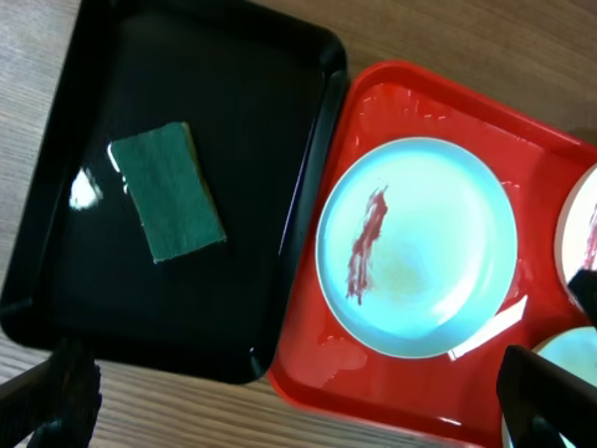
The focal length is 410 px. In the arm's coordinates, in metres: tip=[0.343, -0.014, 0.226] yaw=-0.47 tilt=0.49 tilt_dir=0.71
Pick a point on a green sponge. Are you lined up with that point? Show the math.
Green sponge: at (154, 156)
Going straight down, the gripper lands at: (237, 265)
Error right in the picture ~ -0.060 m
Error up in the picture ~ 0.081 m
Picture right, in the arm's axes = (cos(yaw), sin(yaw)) = (cos(-0.47), sin(-0.47)) = (0.892, -0.453)
Picture up, in the arm's axes = (-sin(yaw), cos(yaw)) = (0.453, 0.892)
Move = error right * picture right + error up * picture up = -0.060 * (0.892, -0.453) + 0.081 * (0.453, 0.892) = (-0.017, 0.099) m
Goal = tip + move = (0.343, -0.014) + (-0.017, 0.099) = (0.326, 0.085) m
Distance to move = sqrt((-0.017)**2 + 0.099**2) = 0.100 m
Lined up (within 0.02 m)? 0.100 >= 0.02, so no
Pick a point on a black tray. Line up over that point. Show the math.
Black tray: at (220, 66)
Going straight down, the gripper lands at: (237, 265)
Error right in the picture ~ -0.014 m
Error up in the picture ~ 0.159 m
Picture right, in the arm's axes = (cos(yaw), sin(yaw)) = (cos(-0.47), sin(-0.47)) = (0.892, -0.453)
Picture up, in the arm's axes = (-sin(yaw), cos(yaw)) = (0.453, 0.892)
Move = error right * picture right + error up * picture up = -0.014 * (0.892, -0.453) + 0.159 * (0.453, 0.892) = (0.060, 0.148) m
Goal = tip + move = (0.343, -0.014) + (0.060, 0.148) = (0.403, 0.134) m
Distance to move = sqrt(0.060**2 + 0.148**2) = 0.160 m
Lined up already (within 0.02 m)? 0.160 >= 0.02, so no
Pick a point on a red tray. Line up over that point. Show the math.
Red tray: at (428, 397)
Going straight down, the gripper lands at: (237, 265)
Error right in the picture ~ 0.174 m
Error up in the picture ~ -0.122 m
Picture right, in the arm's axes = (cos(yaw), sin(yaw)) = (cos(-0.47), sin(-0.47)) = (0.892, -0.453)
Picture up, in the arm's axes = (-sin(yaw), cos(yaw)) = (0.453, 0.892)
Move = error right * picture right + error up * picture up = 0.174 * (0.892, -0.453) + (-0.122) * (0.453, 0.892) = (0.100, -0.188) m
Goal = tip + move = (0.343, -0.014) + (0.100, -0.188) = (0.443, -0.202) m
Distance to move = sqrt(0.100**2 + (-0.188)**2) = 0.213 m
Lined up already (within 0.02 m)? 0.213 >= 0.02, so no
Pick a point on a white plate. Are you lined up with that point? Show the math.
White plate: at (437, 248)
Going straight down, the gripper lands at: (237, 265)
Error right in the picture ~ 0.177 m
Error up in the picture ~ 0.014 m
Picture right, in the arm's axes = (cos(yaw), sin(yaw)) = (cos(-0.47), sin(-0.47)) = (0.892, -0.453)
Picture up, in the arm's axes = (-sin(yaw), cos(yaw)) = (0.453, 0.892)
Move = error right * picture right + error up * picture up = 0.177 * (0.892, -0.453) + 0.014 * (0.453, 0.892) = (0.164, -0.068) m
Goal = tip + move = (0.343, -0.014) + (0.164, -0.068) = (0.507, -0.082) m
Distance to move = sqrt(0.164**2 + (-0.068)**2) = 0.178 m
Lined up (within 0.02 m)? 0.178 >= 0.02, so no
